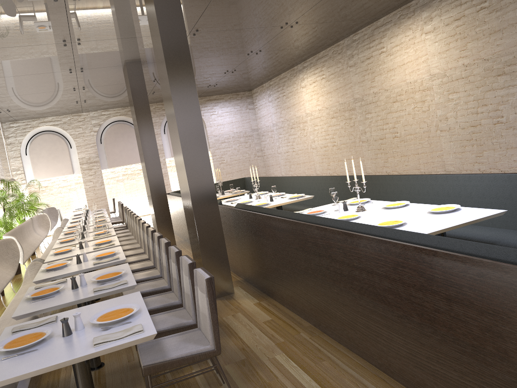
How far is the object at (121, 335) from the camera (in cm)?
258.6
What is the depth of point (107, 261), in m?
4.916
